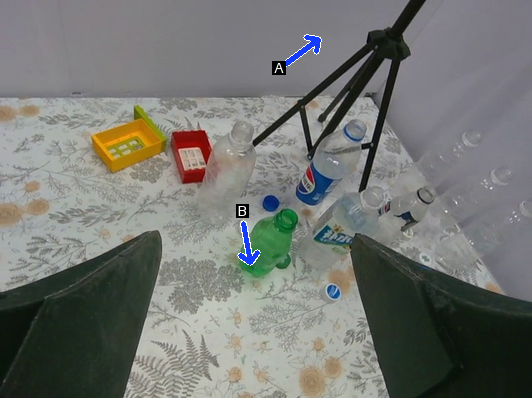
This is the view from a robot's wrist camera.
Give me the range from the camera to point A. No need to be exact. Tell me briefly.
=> Roughly 72 centimeters.
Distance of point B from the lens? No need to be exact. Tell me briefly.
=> 49 centimeters.
